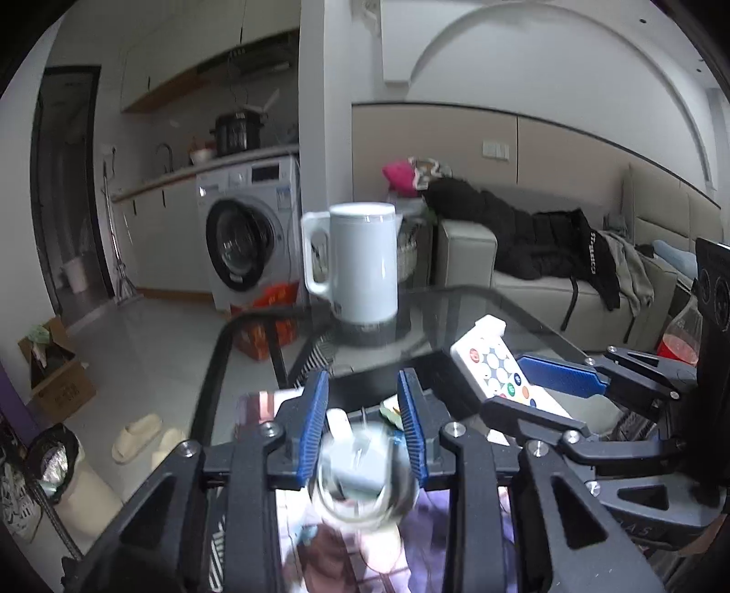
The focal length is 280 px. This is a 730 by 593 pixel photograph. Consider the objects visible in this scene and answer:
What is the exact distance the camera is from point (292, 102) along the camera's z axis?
143.8 cm

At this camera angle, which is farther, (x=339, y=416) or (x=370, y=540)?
(x=339, y=416)

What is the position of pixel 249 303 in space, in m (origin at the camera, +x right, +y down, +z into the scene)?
(-0.601, -0.002, 1.398)

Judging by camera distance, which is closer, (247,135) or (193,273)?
(247,135)

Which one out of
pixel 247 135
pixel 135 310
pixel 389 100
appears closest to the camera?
pixel 247 135

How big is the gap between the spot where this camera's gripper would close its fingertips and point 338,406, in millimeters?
214

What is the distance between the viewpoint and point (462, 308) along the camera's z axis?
2.009 feet

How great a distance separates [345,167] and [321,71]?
58.5 cm

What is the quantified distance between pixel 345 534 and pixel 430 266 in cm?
130.0

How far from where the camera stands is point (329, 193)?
4.017 ft

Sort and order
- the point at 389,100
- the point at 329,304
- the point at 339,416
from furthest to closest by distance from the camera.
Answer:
1. the point at 389,100
2. the point at 329,304
3. the point at 339,416

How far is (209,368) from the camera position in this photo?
425 millimetres

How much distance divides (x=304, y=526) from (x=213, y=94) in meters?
2.449

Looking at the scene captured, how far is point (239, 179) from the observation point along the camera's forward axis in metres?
1.158

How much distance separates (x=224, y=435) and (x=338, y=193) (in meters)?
1.293

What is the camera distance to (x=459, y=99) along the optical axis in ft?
4.239

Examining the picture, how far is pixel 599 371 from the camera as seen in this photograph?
128 mm

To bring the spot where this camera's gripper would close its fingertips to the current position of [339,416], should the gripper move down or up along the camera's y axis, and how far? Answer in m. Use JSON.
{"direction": "down", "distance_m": 0.101}

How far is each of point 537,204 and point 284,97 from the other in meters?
1.773

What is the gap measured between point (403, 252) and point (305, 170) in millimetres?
574

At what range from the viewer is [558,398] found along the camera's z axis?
331 mm

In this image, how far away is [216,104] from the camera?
149.4cm

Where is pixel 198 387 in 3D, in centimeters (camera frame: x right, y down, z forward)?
(-67.4, 34.1, 96.7)

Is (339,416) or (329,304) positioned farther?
(329,304)

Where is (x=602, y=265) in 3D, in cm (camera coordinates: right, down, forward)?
(104.8, -16.8, 89.0)

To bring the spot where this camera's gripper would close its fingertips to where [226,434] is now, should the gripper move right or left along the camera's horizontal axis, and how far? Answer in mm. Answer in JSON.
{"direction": "left", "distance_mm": 175}

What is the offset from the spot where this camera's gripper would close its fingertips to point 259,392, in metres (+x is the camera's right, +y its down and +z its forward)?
(-0.150, 0.094, 0.241)
